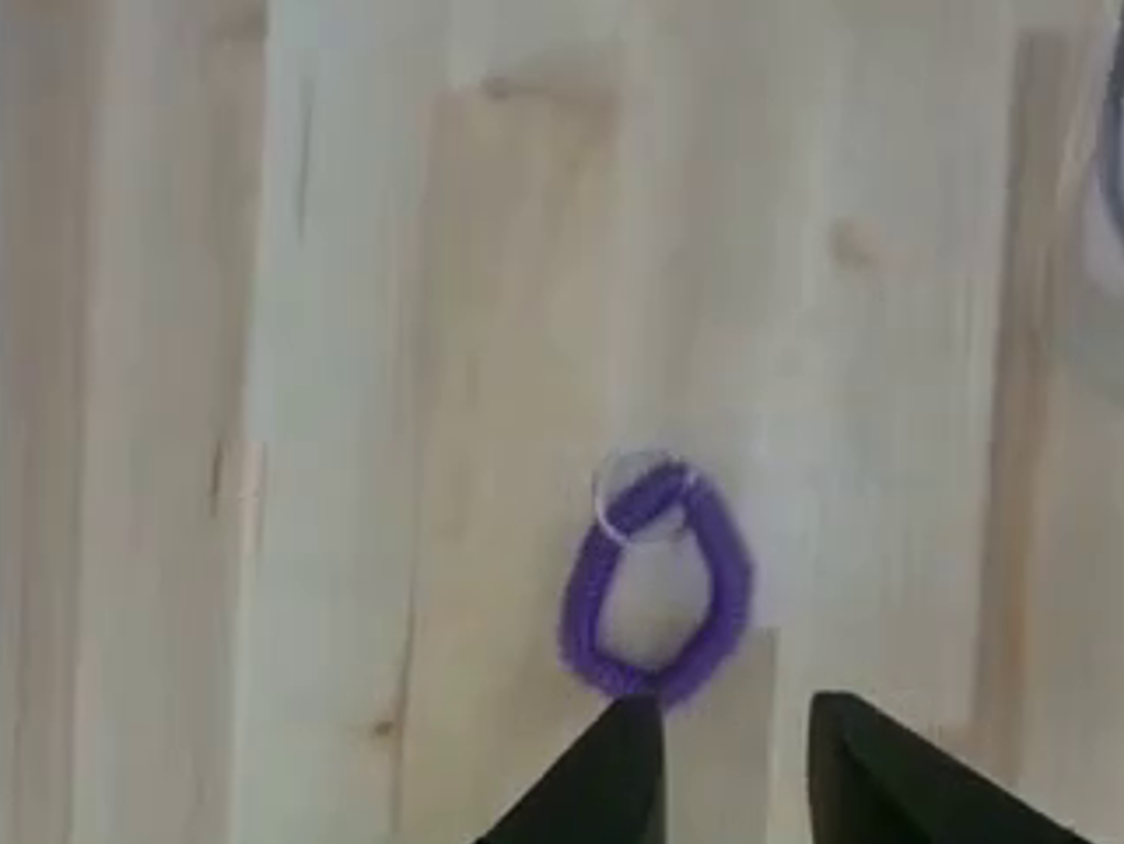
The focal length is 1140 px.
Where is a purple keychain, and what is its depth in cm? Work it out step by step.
Position in the image: (674, 485)
Endpoints: (580, 557), (747, 609)
Size in pixels = √((747 − 580)² + (609 − 557)²) = 175 px
Actual size ≈ 4.0 cm
Depth = focal length × actual size / size in pixels = 1140 × 4.0 / 175 = 26.1 cm
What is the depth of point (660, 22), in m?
0.262
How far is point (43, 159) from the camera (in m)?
0.288
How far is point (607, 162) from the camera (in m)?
0.265
